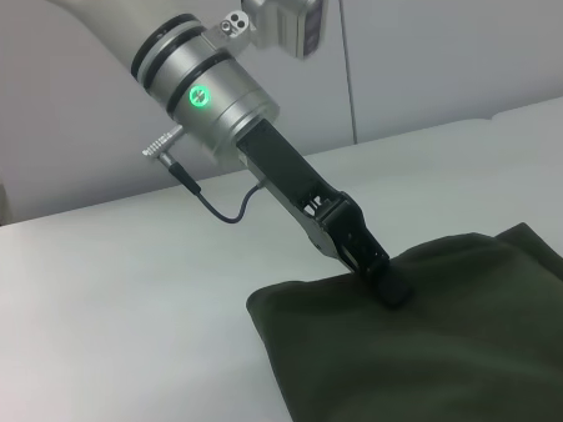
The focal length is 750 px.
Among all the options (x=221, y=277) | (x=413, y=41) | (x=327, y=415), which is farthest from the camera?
(x=413, y=41)

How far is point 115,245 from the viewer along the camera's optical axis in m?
0.712

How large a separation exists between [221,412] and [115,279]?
0.232 metres

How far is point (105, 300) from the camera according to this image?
610 millimetres

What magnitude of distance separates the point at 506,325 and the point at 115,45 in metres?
0.308

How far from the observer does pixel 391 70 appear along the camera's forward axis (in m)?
0.885

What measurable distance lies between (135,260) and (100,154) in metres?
0.204

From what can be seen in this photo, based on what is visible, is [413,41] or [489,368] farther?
[413,41]

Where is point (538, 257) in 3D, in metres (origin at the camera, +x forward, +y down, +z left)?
(0.555, 0.035, -0.190)

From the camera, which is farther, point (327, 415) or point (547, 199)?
point (547, 199)

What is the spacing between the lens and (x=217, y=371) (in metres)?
0.490

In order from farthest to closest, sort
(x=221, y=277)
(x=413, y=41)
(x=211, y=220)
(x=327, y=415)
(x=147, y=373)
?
1. (x=413, y=41)
2. (x=211, y=220)
3. (x=221, y=277)
4. (x=147, y=373)
5. (x=327, y=415)

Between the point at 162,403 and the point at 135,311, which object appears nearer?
the point at 162,403

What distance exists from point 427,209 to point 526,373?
275 mm

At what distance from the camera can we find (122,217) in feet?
2.547

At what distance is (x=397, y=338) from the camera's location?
0.475 meters

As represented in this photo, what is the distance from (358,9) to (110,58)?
0.275 m

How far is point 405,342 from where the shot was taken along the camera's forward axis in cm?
47.0

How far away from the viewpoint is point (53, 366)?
0.528 meters

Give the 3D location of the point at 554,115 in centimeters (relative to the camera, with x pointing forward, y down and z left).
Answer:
(87.7, -11.1, -31.7)

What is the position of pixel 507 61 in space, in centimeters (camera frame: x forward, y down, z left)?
(92.1, -18.1, -27.4)

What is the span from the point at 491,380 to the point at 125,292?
314 mm

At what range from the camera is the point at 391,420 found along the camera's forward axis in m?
0.400
